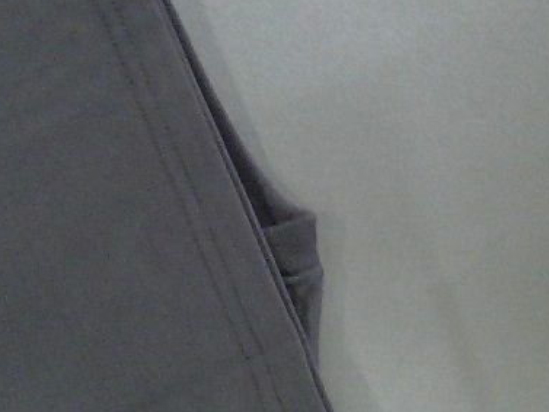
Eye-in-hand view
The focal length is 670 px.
Query: Camera distance of the surface at (x=325, y=353) (mm)? Format: JSON
Result: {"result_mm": 239}
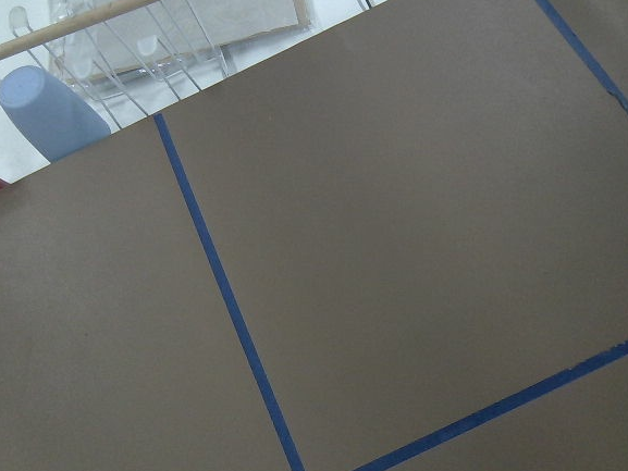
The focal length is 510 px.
Query: Camera distance of the surface at (x=333, y=8) (mm)? Format: JSON
Result: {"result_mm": 668}
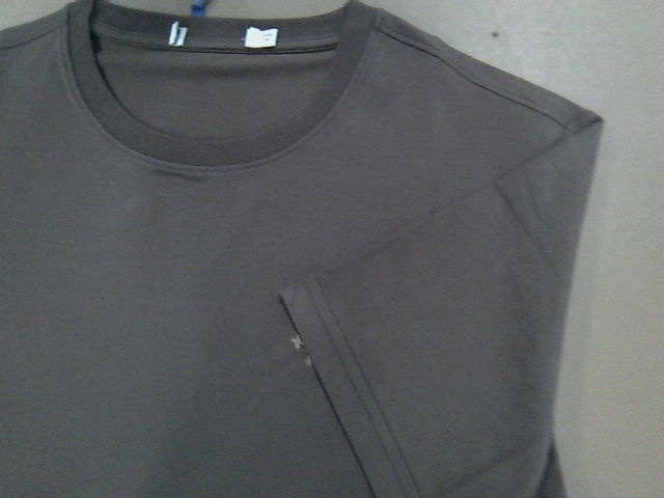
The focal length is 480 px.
Query: Camera distance of the surface at (x=562, y=185) (mm)? Format: JSON
Result: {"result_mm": 268}
